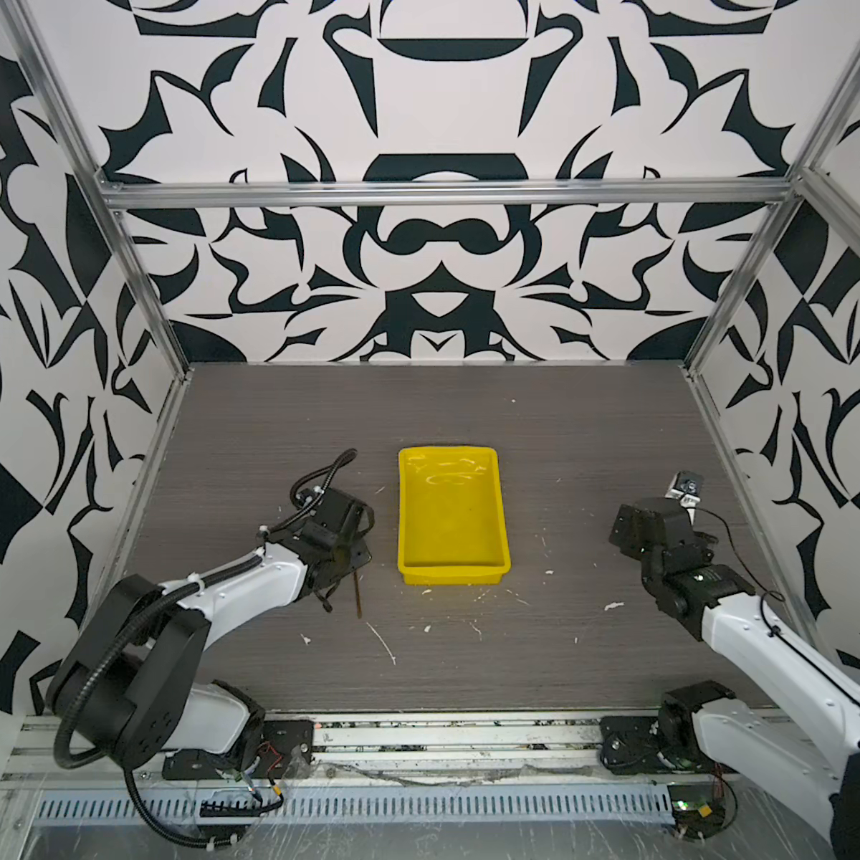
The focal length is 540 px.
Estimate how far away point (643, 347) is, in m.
1.245
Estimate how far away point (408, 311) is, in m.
1.174
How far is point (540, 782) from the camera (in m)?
0.729
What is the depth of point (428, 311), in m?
1.181
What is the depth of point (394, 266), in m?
1.091
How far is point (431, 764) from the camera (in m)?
0.742
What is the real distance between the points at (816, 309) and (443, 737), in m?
0.909
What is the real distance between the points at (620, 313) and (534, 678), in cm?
76.7
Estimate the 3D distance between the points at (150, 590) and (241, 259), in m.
0.772
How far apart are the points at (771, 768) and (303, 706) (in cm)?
57.9
